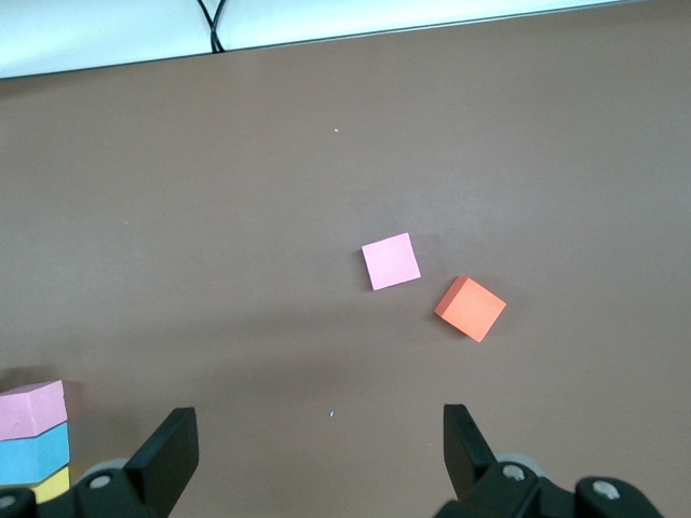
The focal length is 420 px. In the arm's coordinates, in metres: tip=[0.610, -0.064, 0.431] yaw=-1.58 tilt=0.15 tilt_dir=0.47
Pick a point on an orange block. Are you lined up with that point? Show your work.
Orange block: at (471, 308)
Where the gripper would land: (359, 307)
Error right in the image ≈ 0.146 m
Error up in the image ≈ 0.004 m
Image right, in the arm's axes = (cos(yaw), sin(yaw)) = (cos(-1.58), sin(-1.58)) = (-0.009, -1.000)
Image up, in the arm's axes = (-sin(yaw), cos(yaw)) = (1.000, -0.009)
Move = error right × image right + error up × image up = 0.146 × (-0.009, -1.000) + 0.004 × (1.000, -0.009) = (0.003, -0.146) m
Goal = tip + move = (0.610, -0.064) + (0.003, -0.146) = (0.613, -0.210) m
Distance to move = √(0.003² + (-0.146)²) = 0.146 m
Lined up (within 0.02 m)? 0.146 ≥ 0.02, so no
